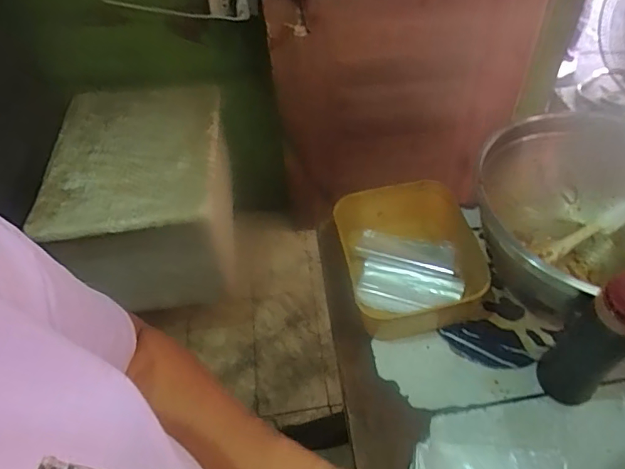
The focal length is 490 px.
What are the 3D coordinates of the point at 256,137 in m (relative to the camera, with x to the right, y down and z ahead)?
(-0.184, -0.328, 1.684)

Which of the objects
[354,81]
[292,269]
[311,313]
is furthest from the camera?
[292,269]

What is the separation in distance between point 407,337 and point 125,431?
421mm

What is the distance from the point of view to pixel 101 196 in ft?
3.786

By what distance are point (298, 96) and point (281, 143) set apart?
216 millimetres

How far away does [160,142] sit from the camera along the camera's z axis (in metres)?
1.239

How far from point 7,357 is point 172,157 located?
103.8cm

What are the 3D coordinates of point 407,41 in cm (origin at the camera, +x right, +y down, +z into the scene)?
(26.8, -54.0, 135.6)

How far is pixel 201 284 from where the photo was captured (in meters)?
1.214

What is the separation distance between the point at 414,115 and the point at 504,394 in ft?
3.762

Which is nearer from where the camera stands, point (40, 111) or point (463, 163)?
point (40, 111)

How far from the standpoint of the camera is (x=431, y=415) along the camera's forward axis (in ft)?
1.716

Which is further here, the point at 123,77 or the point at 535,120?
the point at 123,77

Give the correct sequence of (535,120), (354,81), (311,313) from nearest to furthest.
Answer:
(535,120) → (354,81) → (311,313)

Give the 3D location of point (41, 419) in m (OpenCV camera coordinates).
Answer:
(-0.105, 0.073, 0.199)

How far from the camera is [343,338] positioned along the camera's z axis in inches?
23.46

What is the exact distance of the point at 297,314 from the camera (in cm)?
161.6

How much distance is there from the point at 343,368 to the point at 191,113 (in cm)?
93.2

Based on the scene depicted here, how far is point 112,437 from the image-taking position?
0.212m

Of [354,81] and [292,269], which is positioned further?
[292,269]

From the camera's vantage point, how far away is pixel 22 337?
0.698 feet

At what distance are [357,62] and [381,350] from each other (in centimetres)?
104.2

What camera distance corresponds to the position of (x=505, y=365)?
1.826ft
